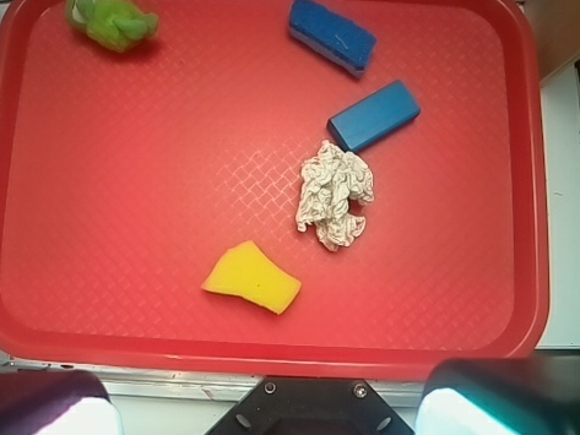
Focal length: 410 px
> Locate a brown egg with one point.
Not visible.
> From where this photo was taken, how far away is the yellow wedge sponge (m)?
About 0.27 m.
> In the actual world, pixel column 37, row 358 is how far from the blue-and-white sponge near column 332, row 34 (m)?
About 0.32 m.
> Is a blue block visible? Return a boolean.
True
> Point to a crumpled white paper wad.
column 334, row 192
